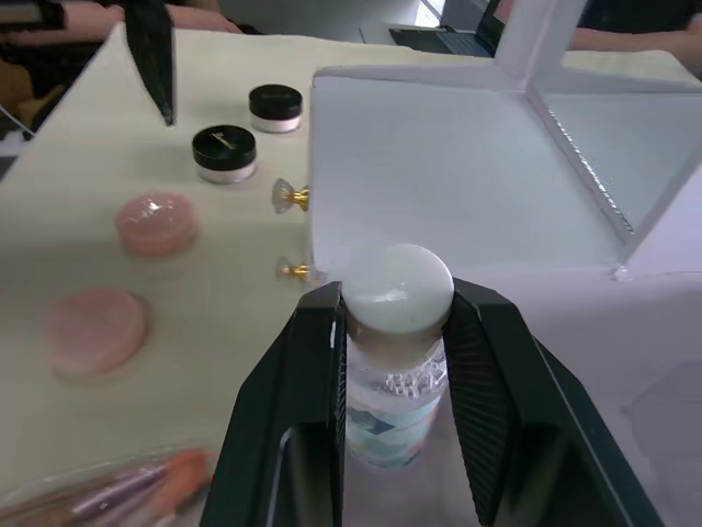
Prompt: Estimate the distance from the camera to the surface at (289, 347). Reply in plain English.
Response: Approximately 7.1 centimetres.

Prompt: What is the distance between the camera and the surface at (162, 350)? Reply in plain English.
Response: About 25.1 centimetres from the camera.

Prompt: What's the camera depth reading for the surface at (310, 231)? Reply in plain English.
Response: Its depth is about 16.0 centimetres.

